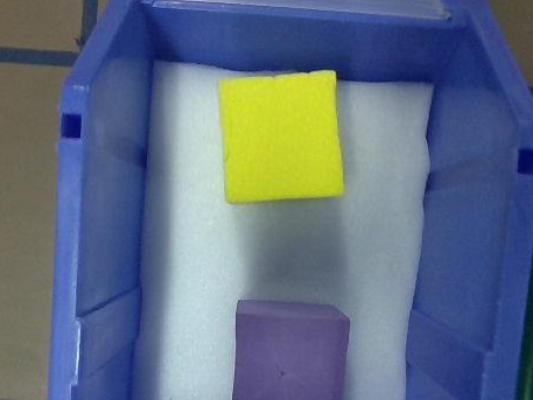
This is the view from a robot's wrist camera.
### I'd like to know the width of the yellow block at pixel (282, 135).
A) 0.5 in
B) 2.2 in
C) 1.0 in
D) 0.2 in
B

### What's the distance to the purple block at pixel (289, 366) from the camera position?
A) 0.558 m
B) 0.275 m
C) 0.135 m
B

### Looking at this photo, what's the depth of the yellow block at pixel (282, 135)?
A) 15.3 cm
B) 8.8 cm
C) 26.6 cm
C

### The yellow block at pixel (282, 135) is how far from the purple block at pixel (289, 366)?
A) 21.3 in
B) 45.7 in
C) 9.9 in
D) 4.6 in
D

